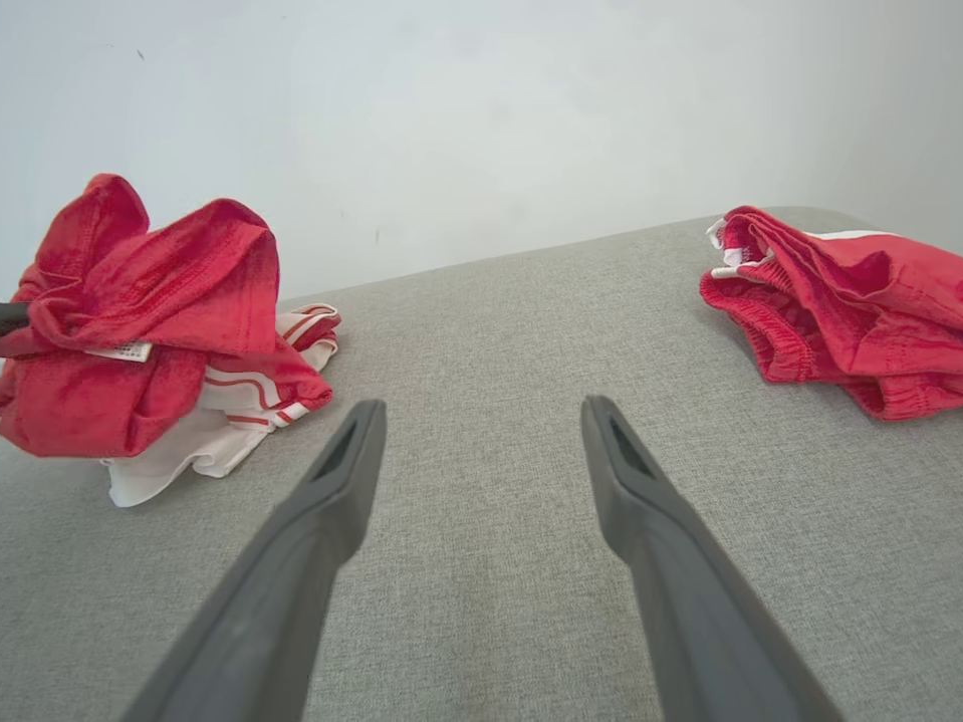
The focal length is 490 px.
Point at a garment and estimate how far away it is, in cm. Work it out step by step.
Position in the image: (149, 302)
Edges: (102, 463), (250, 209)
Apparent span = sqrt((250 - 102)^2 + (463 - 209)^2) = 294 px
Physical span: about 14.1 cm
Distance = focal length * physical span / apparent span = 490 * 14.1 / 294 = 23.5 cm
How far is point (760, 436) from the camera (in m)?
0.23
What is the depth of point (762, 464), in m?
0.21
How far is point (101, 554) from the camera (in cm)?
23.4
